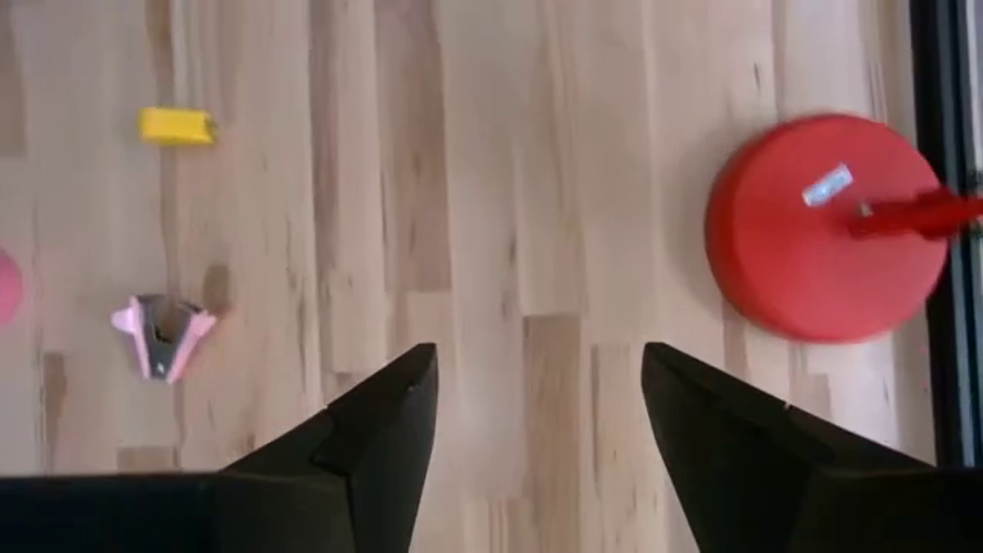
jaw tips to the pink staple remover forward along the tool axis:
17.3 centimeters.
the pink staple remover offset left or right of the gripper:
Left by 22.1 centimeters.
